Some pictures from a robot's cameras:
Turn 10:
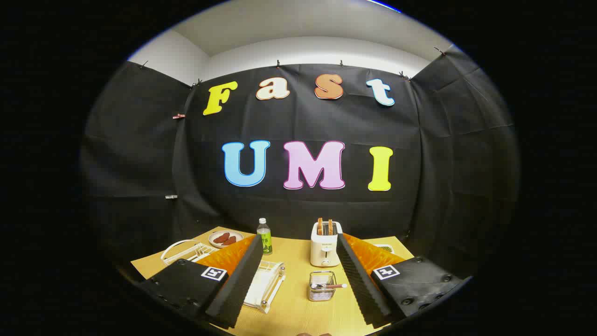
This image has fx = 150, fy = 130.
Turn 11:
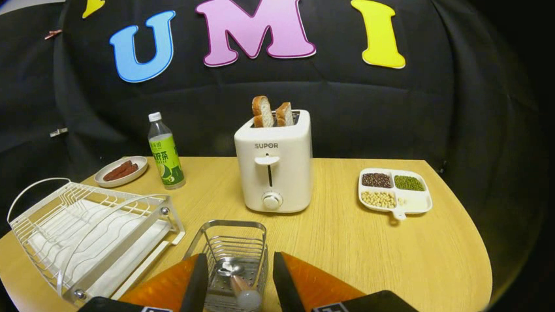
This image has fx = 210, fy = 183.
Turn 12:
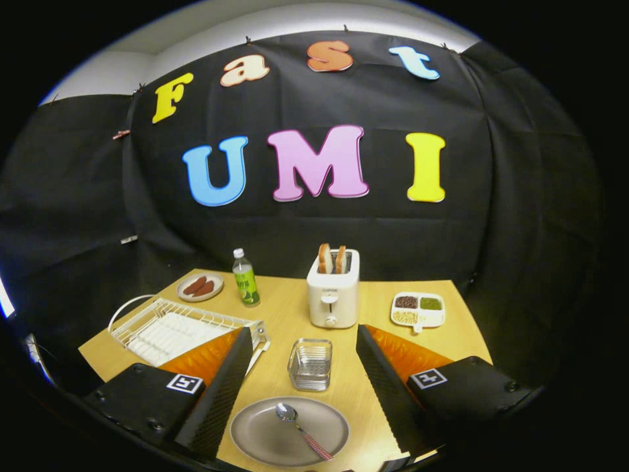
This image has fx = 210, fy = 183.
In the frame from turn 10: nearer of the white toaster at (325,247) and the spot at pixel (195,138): The white toaster at (325,247).
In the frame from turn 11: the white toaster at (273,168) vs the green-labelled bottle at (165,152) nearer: The white toaster.
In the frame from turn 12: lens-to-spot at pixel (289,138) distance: 717 millimetres.
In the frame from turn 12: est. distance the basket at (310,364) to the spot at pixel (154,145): 1236 millimetres.
